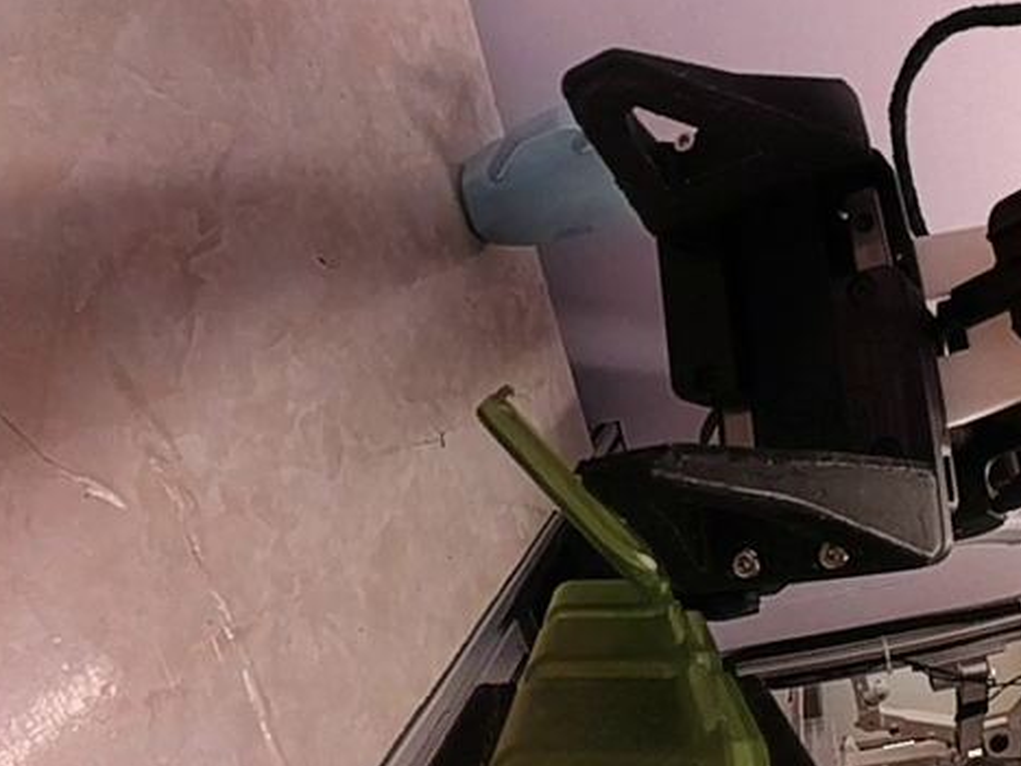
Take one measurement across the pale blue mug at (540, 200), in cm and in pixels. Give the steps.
Physical size ≈ 7.4 cm
Opposite edges: (504, 139), (563, 238)
Apparent size = √((563 − 504)² + (238 − 139)²) = 115 px
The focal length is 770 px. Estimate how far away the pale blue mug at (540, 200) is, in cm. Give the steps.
Distance = focal length × physical size / apparent size = 770 × 7.4 / 115 = 49.5 cm
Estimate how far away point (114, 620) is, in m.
0.18
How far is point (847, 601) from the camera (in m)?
0.72
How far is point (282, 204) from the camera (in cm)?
30.5
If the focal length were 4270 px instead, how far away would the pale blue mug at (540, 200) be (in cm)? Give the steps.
Distance = focal length × physical size / apparent size = 4270 × 7.4 / 115 = 274.8 cm
